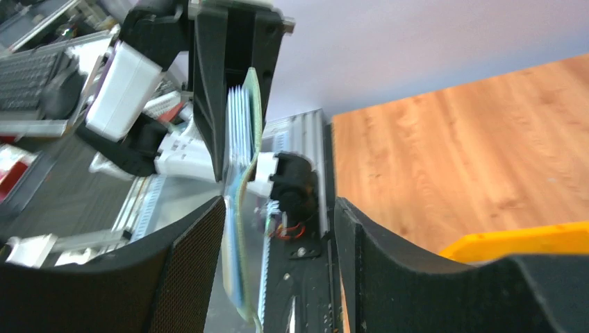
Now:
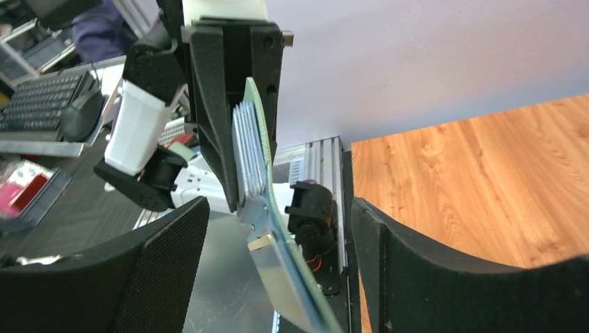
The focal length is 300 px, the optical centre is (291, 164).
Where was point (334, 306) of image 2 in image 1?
[315, 267]
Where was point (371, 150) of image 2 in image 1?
[351, 122]
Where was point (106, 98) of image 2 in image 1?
[85, 76]
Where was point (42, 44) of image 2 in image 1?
[10, 20]
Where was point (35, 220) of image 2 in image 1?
[21, 205]
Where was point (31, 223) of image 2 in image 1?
[17, 207]
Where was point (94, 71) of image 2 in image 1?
[70, 48]
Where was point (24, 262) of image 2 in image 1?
[16, 244]
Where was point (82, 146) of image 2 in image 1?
[65, 123]
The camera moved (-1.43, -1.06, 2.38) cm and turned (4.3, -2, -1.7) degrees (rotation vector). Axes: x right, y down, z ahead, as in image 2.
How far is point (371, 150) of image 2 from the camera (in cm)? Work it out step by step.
In image 1: (351, 122)
Lens distortion: small
With the camera's turn undone = (351, 122) rotated by (-4.3, 2, 1.7) degrees = (362, 146)
Disparity in x = 362 − 371 = -9 px, too small to triangulate
Depth by eye ≈ 70.5 cm
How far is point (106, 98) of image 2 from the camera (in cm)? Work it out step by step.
In image 1: (85, 76)
Lens distortion: small
With the camera's turn undone = (85, 76) rotated by (-4.3, 2, 1.7) degrees = (106, 96)
Disparity in y = 96 − 98 = -2 px, too small to triangulate
Depth by eye ≈ 50.3 cm
